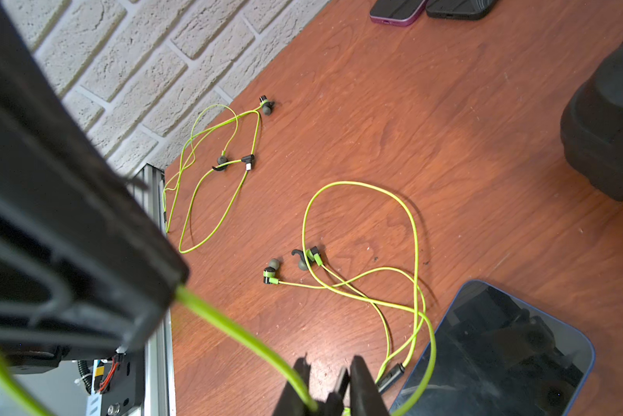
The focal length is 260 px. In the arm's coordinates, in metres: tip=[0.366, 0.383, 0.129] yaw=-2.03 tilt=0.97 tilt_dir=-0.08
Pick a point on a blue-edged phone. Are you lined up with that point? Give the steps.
Blue-edged phone: pixel (514, 360)
Where the gripper would land if it went straight down: (405, 360)
Gap right in the image ≈ 0.064 m
Gap up in the image ≈ 0.003 m
Image right, in the arm's axes = (cos(yaw), sin(yaw)) = (cos(-2.03), sin(-2.03)) = (-0.443, -0.896)
Image up, in the arm's axes = (-sin(yaw), cos(yaw)) = (0.896, -0.443)
Move = gap right · image right + gap up · image up = 0.064 · (-0.443, -0.896) + 0.003 · (0.896, -0.443) = (-0.026, -0.059) m
Goal = tip + move = (0.366, 0.383) + (-0.026, -0.059) = (0.340, 0.324) m
Distance to move = √((-0.026)² + (-0.059)²) = 0.064 m
Lined up (within 0.02 m)? 0.064 ≥ 0.02, so no
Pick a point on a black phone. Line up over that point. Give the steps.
Black phone: pixel (460, 11)
Where the gripper would land if it went straight down: (405, 360)
Gap right in the image ≈ 0.084 m
Gap up in the image ≈ 0.287 m
Image right, in the arm's axes = (cos(yaw), sin(yaw)) = (cos(-2.03), sin(-2.03)) = (-0.443, -0.896)
Image up, in the arm's axes = (-sin(yaw), cos(yaw)) = (0.896, -0.443)
Move = gap right · image right + gap up · image up = 0.084 · (-0.443, -0.896) + 0.287 · (0.896, -0.443) = (0.220, -0.202) m
Goal = tip + move = (0.366, 0.383) + (0.220, -0.202) = (0.586, 0.181) m
Distance to move = √(0.220² + (-0.202)²) = 0.299 m
Lined up already (within 0.02 m)? 0.299 ≥ 0.02, so no
